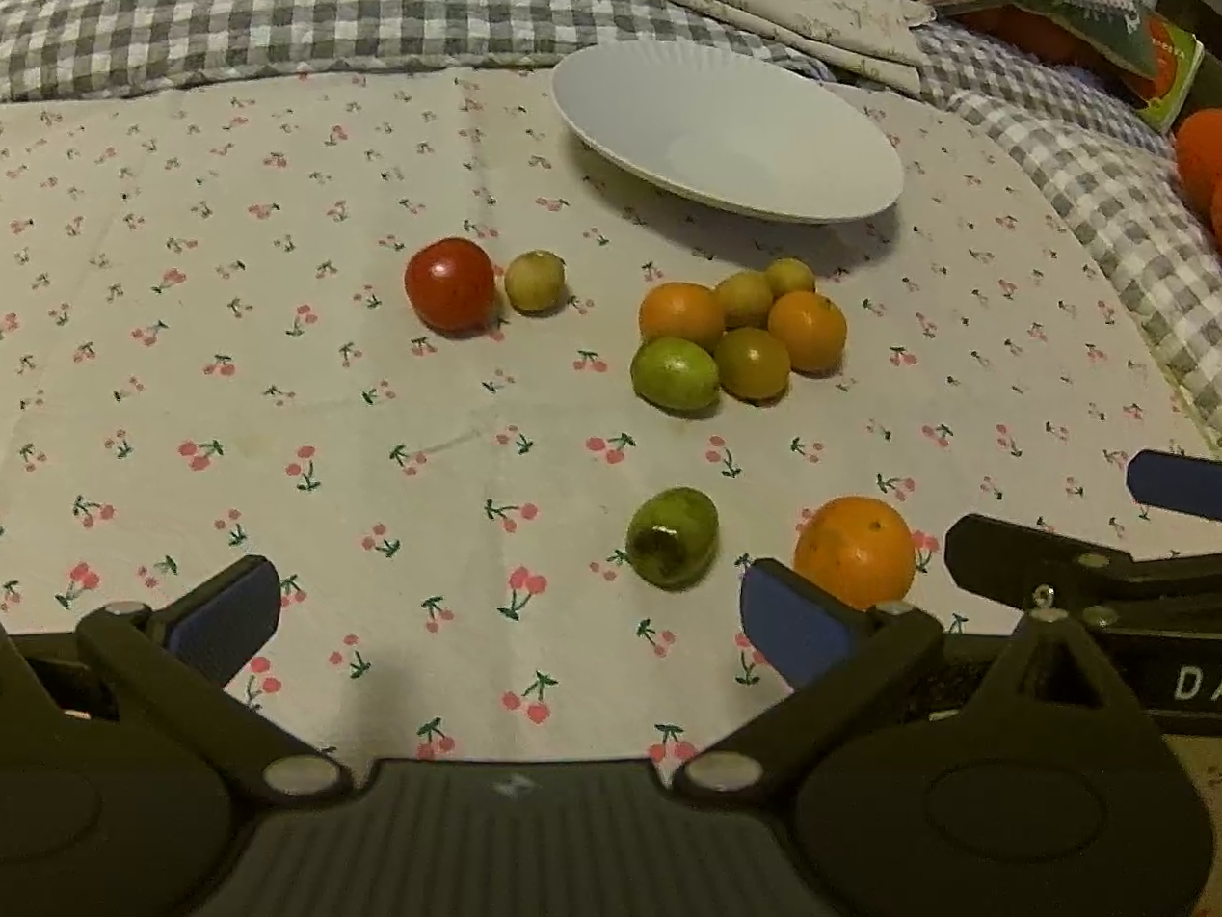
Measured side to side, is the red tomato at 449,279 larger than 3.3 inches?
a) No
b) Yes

a)

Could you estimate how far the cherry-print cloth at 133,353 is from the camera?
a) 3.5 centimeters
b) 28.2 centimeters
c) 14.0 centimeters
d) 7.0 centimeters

b)

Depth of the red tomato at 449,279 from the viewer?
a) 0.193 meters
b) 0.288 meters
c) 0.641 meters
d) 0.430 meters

b)

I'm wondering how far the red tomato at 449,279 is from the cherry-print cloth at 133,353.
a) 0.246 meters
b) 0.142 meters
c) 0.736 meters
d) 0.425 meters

b)

